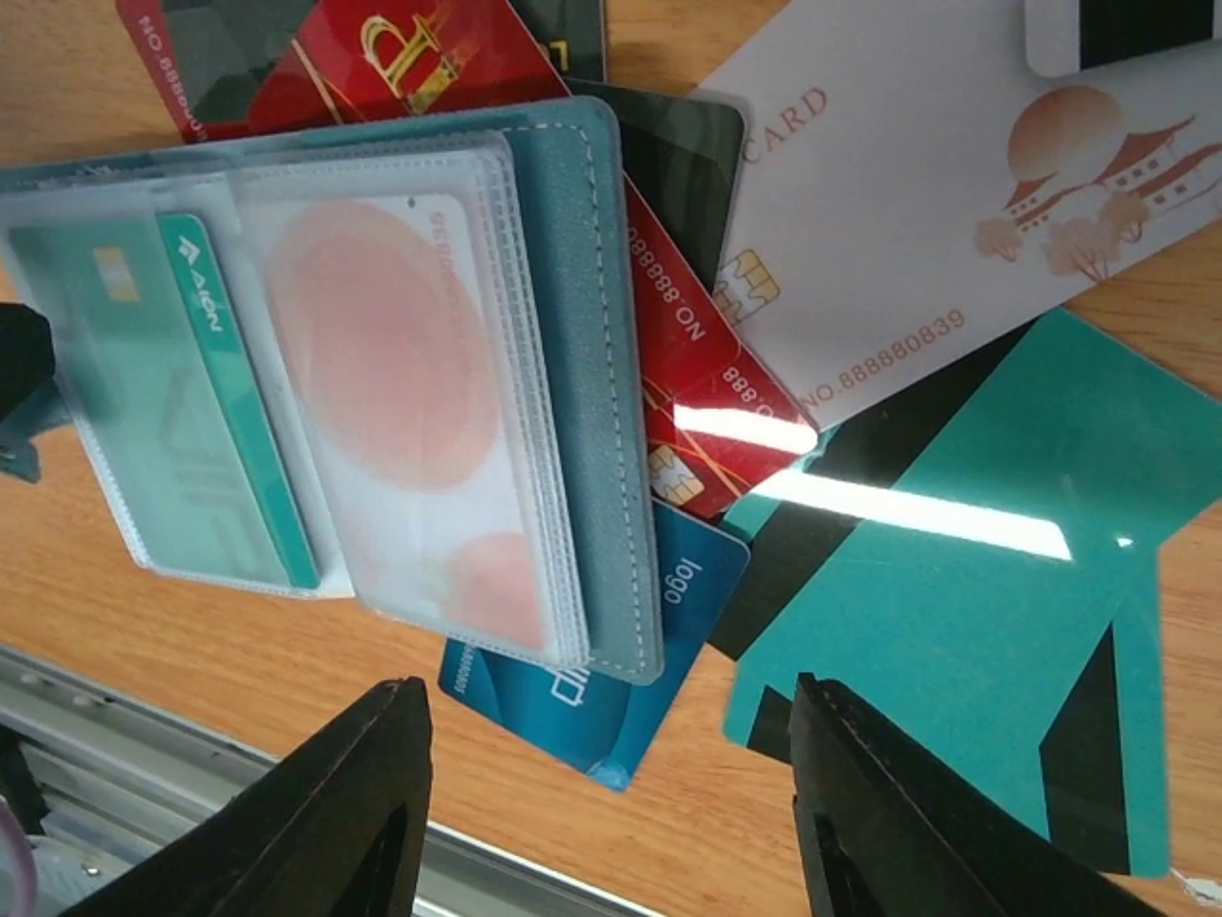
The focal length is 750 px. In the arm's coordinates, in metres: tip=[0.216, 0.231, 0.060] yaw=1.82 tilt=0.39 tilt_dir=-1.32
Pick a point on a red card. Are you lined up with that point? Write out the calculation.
Red card: at (736, 428)
Going straight down, the gripper lands at: (714, 531)
Offset right in the image ≈ 0.002 m
Offset up in the image ≈ 0.020 m
Image right, in the arm's axes = (cos(yaw), sin(yaw)) = (cos(1.82), sin(1.82)) = (-0.247, 0.969)
Image up, in the arm's axes = (-sin(yaw), cos(yaw)) = (-0.969, -0.247)
Move = offset right * image right + offset up * image up = 0.002 * (-0.247, 0.969) + 0.020 * (-0.969, -0.247) = (-0.020, -0.003) m
Target = tip + move = (0.216, 0.231) + (-0.020, -0.003) = (0.196, 0.228) m
Distance to move = sqrt((-0.020)^2 + (-0.003)^2) = 0.02022 m
Lined up (within 0.02 m)? 0.02022 >= 0.02, so no
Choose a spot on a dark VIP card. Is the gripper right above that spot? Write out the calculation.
Dark VIP card: at (680, 142)
Going straight down, the gripper lands at: (714, 531)
Offset right in the image ≈ -0.009 m
Offset up in the image ≈ 0.065 m
Image right, in the arm's axes = (cos(yaw), sin(yaw)) = (cos(1.82), sin(1.82)) = (-0.247, 0.969)
Image up, in the arm's axes = (-sin(yaw), cos(yaw)) = (-0.969, -0.247)
Move = offset right * image right + offset up * image up = -0.009 * (-0.247, 0.969) + 0.065 * (-0.969, -0.247) = (-0.061, -0.025) m
Target = tip + move = (0.216, 0.231) + (-0.061, -0.025) = (0.155, 0.206) m
Distance to move = sqrt((-0.061)^2 + (-0.025)^2) = 0.066 m
Lined up (within 0.02 m)? 0.066 >= 0.02, so no
